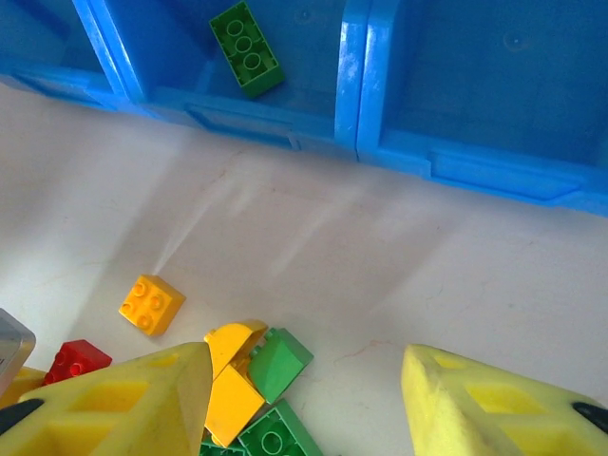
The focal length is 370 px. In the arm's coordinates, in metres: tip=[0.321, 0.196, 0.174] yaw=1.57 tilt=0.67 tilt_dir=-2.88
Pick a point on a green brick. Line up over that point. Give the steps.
Green brick: pixel (277, 434)
Spot straight below the gripper: (354, 321)
Error right in the picture ≈ -0.046 m
Error up in the picture ≈ -0.067 m
Picture right, in the arm's axes = (cos(yaw), sin(yaw)) = (cos(1.57), sin(1.57)) = (0.001, 1.000)
Picture up, in the arm's axes = (-sin(yaw), cos(yaw)) = (-1.000, 0.001)
Move = error right * picture right + error up * picture up = -0.046 * (0.001, 1.000) + (-0.067) * (-1.000, 0.001) = (0.067, -0.046) m
New position = tip + move = (0.321, 0.196) + (0.067, -0.046) = (0.388, 0.150) m
Distance to move = sqrt(0.067^2 + (-0.046)^2) = 0.081 m
Lined up before the move (within 0.02 m)? 0.081 >= 0.02, so no
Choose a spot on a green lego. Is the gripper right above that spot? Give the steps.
Green lego: pixel (248, 52)
Spot straight below the gripper: (354, 321)
Error right in the picture ≈ -0.070 m
Error up in the picture ≈ 0.188 m
Picture right, in the arm's axes = (cos(yaw), sin(yaw)) = (cos(1.57), sin(1.57)) = (0.001, 1.000)
Picture up, in the arm's axes = (-sin(yaw), cos(yaw)) = (-1.000, 0.001)
Move = error right * picture right + error up * picture up = -0.070 * (0.001, 1.000) + 0.188 * (-1.000, 0.001) = (-0.188, -0.070) m
New position = tip + move = (0.321, 0.196) + (-0.188, -0.070) = (0.133, 0.126) m
Distance to move = sqrt((-0.188)^2 + (-0.070)^2) = 0.201 m
Lined up (within 0.02 m)? 0.201 >= 0.02, so no
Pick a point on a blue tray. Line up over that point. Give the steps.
Blue tray: pixel (484, 99)
Spot straight below the gripper: (354, 321)
Error right in the picture ≈ 0.090 m
Error up in the picture ≈ 0.146 m
Picture right, in the arm's axes = (cos(yaw), sin(yaw)) = (cos(1.57), sin(1.57)) = (0.001, 1.000)
Picture up, in the arm's axes = (-sin(yaw), cos(yaw)) = (-1.000, 0.001)
Move = error right * picture right + error up * picture up = 0.090 * (0.001, 1.000) + 0.146 * (-1.000, 0.001) = (-0.146, 0.090) m
New position = tip + move = (0.321, 0.196) + (-0.146, 0.090) = (0.175, 0.286) m
Distance to move = sqrt((-0.146)^2 + 0.090^2) = 0.172 m
Lined up before the move (within 0.02 m)? 0.172 >= 0.02, so no
